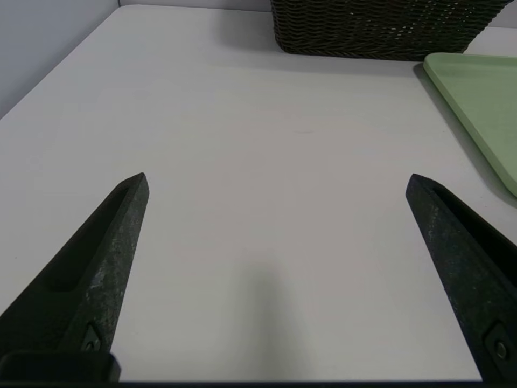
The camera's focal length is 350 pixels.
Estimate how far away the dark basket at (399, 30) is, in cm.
41.1
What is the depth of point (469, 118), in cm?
31.5
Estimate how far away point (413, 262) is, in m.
0.216
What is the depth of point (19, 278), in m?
0.201
